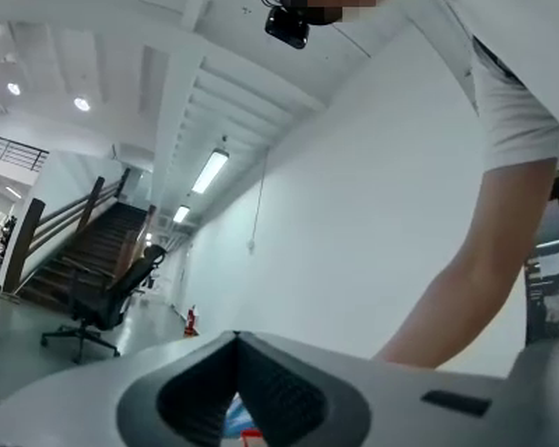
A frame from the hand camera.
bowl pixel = can't see any bowl
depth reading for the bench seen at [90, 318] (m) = bench not visible
